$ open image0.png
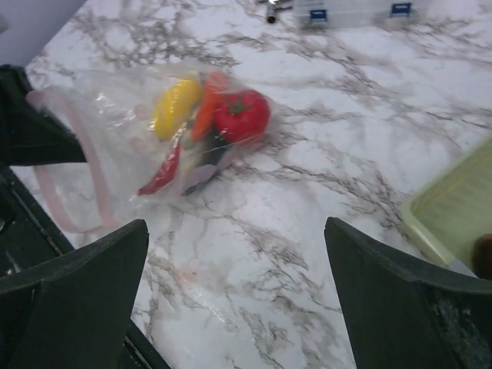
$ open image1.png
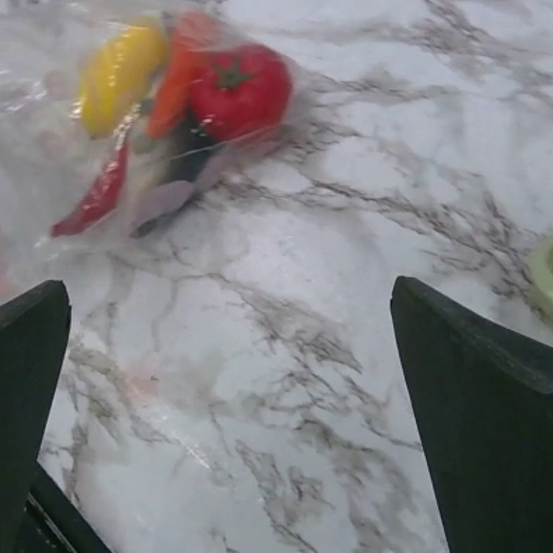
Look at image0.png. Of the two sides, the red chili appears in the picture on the left.
